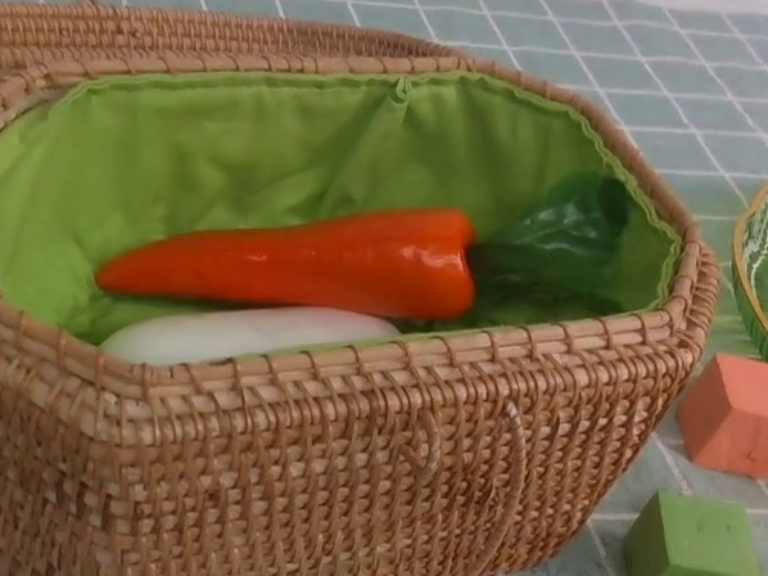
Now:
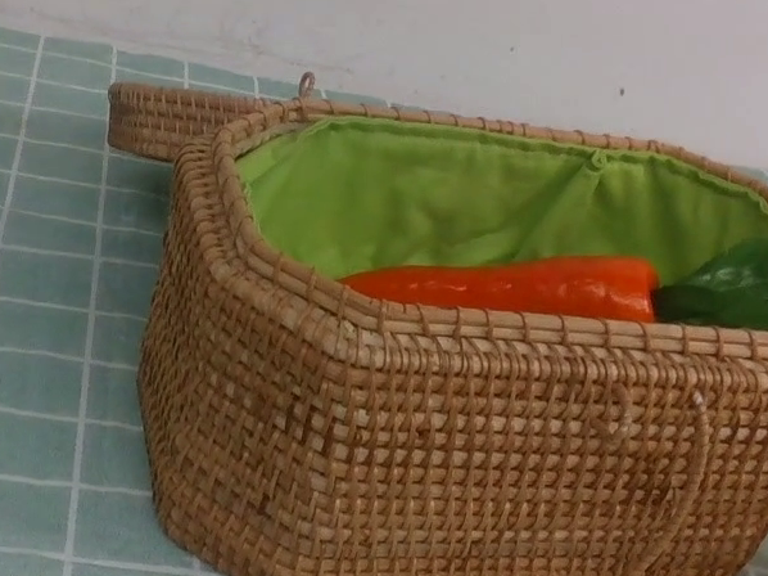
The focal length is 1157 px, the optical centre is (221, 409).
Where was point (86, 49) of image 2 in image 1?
out of view
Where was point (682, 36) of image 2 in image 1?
out of view
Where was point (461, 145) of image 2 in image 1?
[244, 93]
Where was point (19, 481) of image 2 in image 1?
out of view
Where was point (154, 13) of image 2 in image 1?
out of view
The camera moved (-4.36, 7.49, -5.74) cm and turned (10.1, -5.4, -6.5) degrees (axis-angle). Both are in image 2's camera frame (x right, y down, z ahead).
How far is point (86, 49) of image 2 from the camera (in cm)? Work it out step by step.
Match in image 1: out of view, so can't triangulate
Depth ≈ 80.4 cm
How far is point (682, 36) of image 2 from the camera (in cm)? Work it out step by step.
Match in image 1: out of view, so can't triangulate
Depth ≈ 79.6 cm
